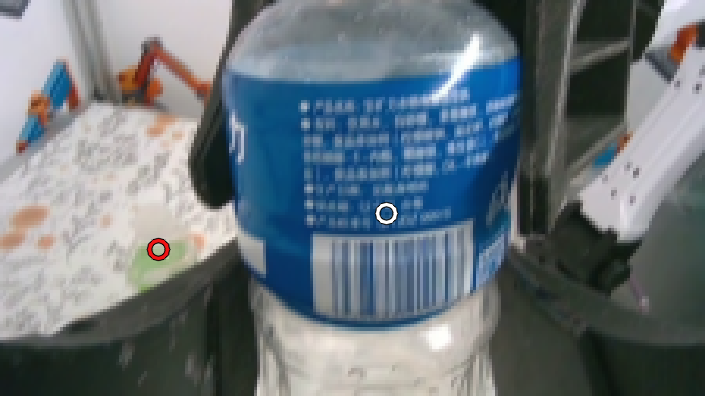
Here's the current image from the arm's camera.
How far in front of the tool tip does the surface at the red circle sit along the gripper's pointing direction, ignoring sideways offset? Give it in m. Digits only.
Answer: 0.135
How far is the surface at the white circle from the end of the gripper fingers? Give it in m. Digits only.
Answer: 0.073
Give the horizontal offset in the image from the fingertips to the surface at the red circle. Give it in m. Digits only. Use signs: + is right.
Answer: -0.186
